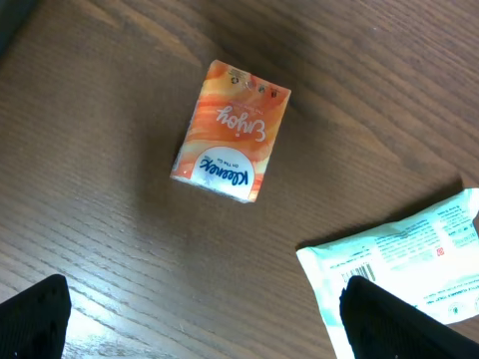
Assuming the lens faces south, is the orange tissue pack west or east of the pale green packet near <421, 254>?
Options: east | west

east

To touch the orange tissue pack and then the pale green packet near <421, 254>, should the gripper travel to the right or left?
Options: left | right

right

